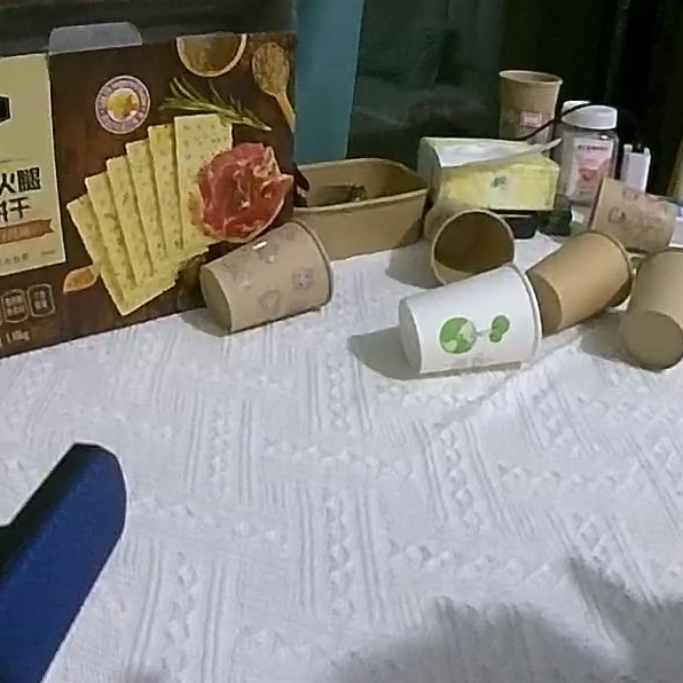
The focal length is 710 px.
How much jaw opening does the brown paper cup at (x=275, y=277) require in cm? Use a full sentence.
The physical width of the brown paper cup at (x=275, y=277) comes out to 6.1 centimetres.
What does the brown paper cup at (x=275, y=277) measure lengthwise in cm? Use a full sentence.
The longest side of the brown paper cup at (x=275, y=277) is approximately 9.7 centimetres.
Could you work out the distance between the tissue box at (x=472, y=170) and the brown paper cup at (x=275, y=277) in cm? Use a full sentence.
As the crow flies, the tissue box at (x=472, y=170) to the brown paper cup at (x=275, y=277) is 24.2 centimetres.
